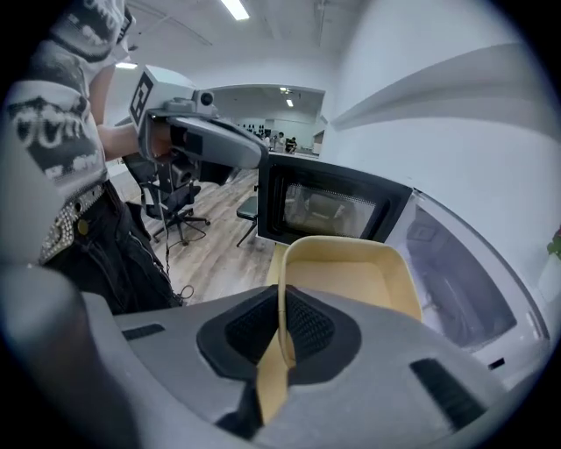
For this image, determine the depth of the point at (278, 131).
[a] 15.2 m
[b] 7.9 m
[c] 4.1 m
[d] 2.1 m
c
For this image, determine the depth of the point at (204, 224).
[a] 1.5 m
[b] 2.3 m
a
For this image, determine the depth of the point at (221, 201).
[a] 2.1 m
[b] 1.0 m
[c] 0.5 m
a
